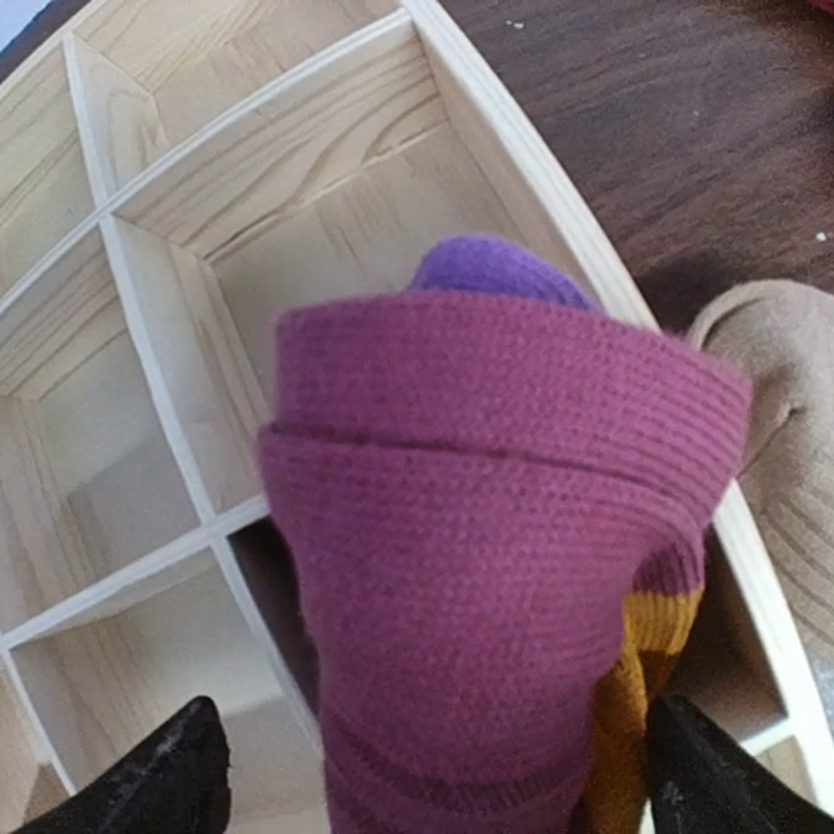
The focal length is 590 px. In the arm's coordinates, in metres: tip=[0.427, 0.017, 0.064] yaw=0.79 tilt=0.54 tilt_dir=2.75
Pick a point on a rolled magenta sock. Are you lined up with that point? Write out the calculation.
Rolled magenta sock: pixel (485, 523)
Spot straight below the gripper: (436, 733)
Gap right in the image ~ 0.012 m
Gap up in the image ~ 0.040 m
Image right, in the arm's axes = (cos(yaw), sin(yaw)) = (cos(0.79), sin(0.79)) = (0.704, 0.710)
Image up, in the arm's axes = (-sin(yaw), cos(yaw)) = (-0.710, 0.704)
Move = gap right * image right + gap up * image up = 0.012 * (0.704, 0.710) + 0.040 * (-0.710, 0.704) = (-0.020, 0.037) m
New position = tip + move = (0.427, 0.017) + (-0.020, 0.037) = (0.407, 0.054) m
Length of the move = sqrt((-0.020)**2 + 0.037**2) = 0.042 m
Lined up (within 0.02 m)? 0.042 >= 0.02, so no
